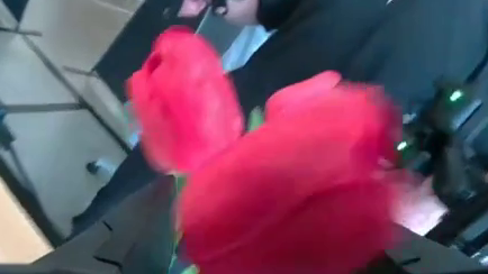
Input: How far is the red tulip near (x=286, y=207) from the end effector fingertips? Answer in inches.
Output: 1.6 in
